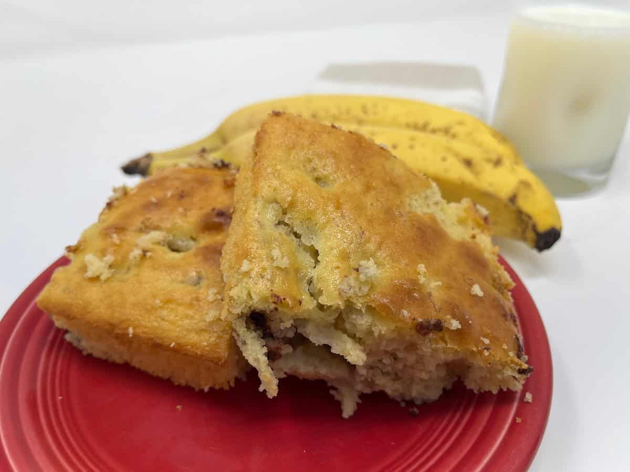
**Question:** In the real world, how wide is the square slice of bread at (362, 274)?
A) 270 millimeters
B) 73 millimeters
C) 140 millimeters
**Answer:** B)

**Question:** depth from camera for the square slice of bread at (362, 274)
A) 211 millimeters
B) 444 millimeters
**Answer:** A)

